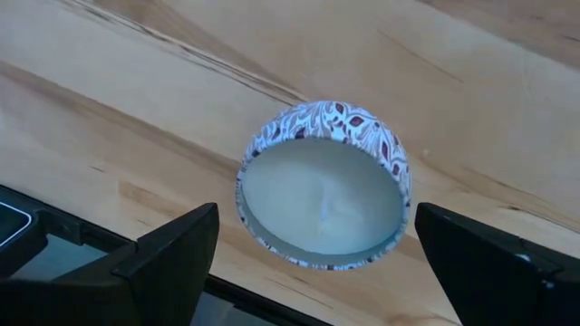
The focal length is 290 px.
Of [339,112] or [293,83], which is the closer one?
[339,112]

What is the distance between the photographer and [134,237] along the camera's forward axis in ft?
0.630

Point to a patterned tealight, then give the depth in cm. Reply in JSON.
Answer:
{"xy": [323, 208], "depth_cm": 11.0}

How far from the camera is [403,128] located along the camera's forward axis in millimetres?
116

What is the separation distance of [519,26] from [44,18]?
18.2 centimetres

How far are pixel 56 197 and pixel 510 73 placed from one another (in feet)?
0.820

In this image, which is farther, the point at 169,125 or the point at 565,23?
the point at 169,125

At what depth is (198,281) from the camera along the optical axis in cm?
8.9

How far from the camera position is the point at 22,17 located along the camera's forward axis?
0.126 meters

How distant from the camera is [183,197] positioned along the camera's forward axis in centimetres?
16.2

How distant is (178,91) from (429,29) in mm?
102

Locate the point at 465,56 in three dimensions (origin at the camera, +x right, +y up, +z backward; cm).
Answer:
(5.8, 3.7, -9.9)

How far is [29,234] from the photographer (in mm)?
176

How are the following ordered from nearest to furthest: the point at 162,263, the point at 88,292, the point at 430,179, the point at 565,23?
the point at 88,292, the point at 162,263, the point at 565,23, the point at 430,179

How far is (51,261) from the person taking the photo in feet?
0.653

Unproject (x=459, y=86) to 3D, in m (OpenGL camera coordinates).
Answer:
(0.058, 0.028, -0.104)

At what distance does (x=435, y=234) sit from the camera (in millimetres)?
95

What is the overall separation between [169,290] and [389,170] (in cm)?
6.7
